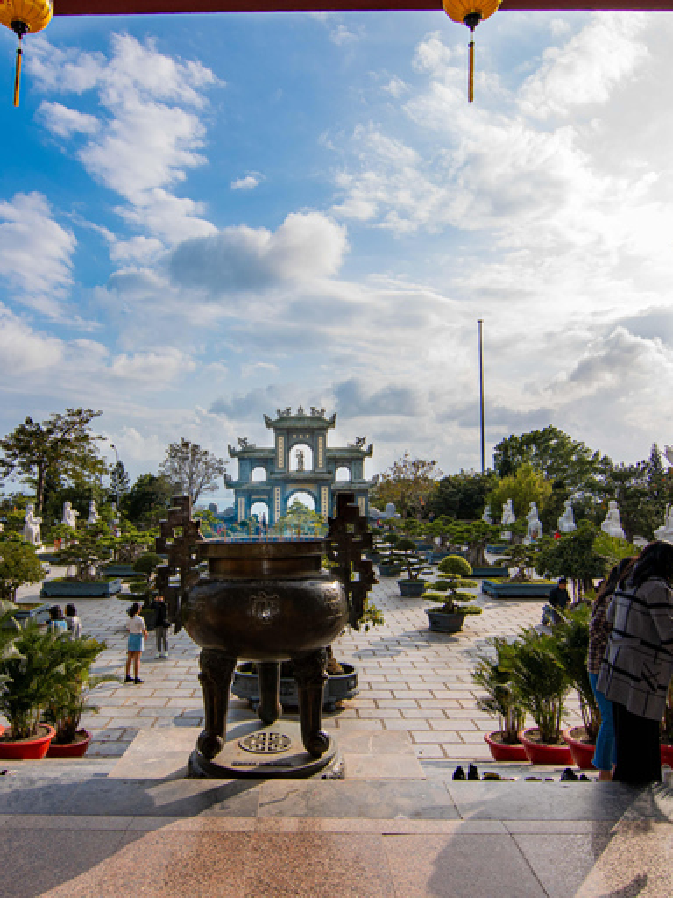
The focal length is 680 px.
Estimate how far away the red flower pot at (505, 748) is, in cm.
502.7
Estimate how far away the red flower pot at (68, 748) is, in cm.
513.3
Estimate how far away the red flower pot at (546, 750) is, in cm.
470.3
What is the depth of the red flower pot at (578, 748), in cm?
436.7
